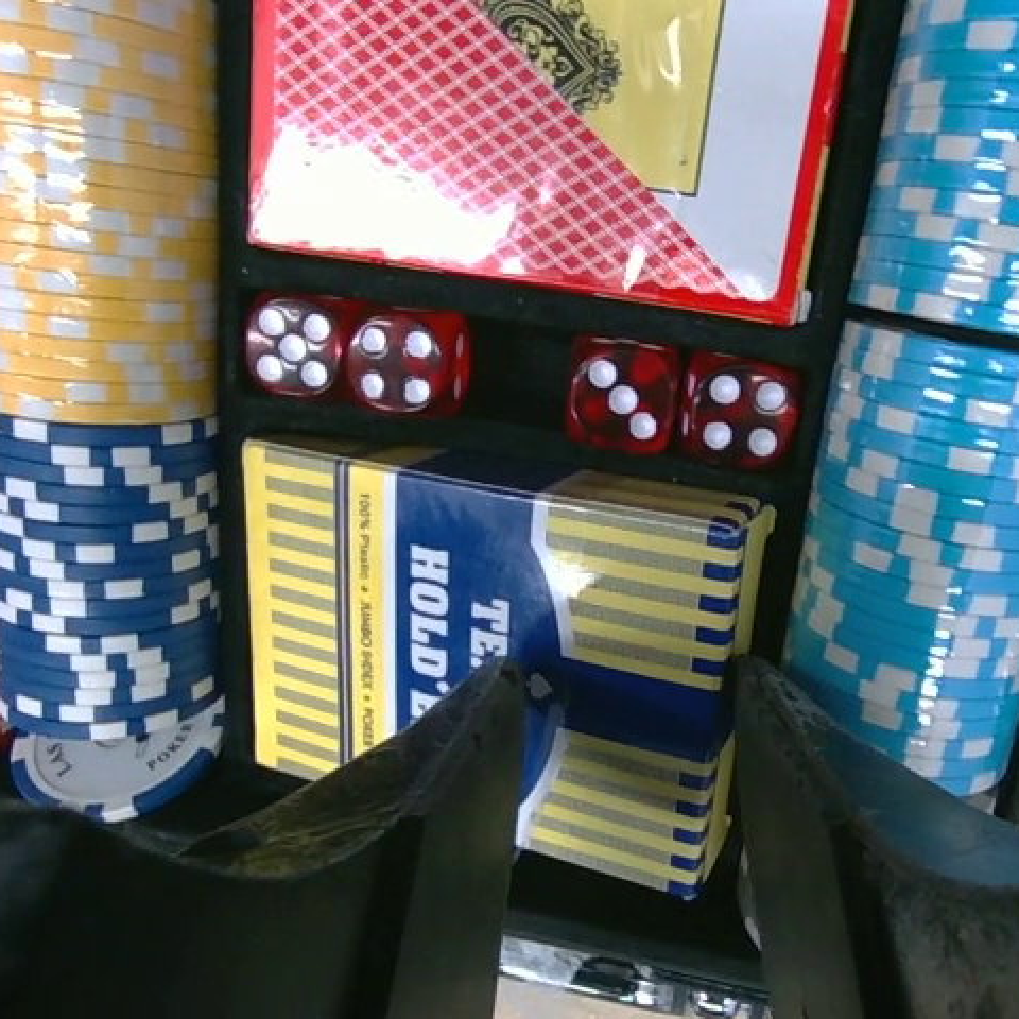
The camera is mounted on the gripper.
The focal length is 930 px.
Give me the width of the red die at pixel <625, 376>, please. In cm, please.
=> About 1.7 centimetres.
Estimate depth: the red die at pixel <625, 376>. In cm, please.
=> About 14.8 centimetres.
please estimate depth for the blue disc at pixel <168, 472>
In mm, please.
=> About 155 millimetres.
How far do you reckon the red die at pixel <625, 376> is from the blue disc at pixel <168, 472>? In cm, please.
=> About 7.9 centimetres.
